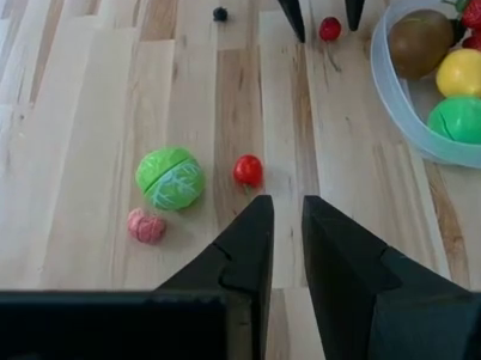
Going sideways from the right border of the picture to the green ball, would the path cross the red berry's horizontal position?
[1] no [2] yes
2
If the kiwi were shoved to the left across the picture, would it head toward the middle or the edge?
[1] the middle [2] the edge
1
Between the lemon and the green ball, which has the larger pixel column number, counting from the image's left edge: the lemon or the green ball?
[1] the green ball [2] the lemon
2
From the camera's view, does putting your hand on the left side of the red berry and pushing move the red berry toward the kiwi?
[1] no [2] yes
2
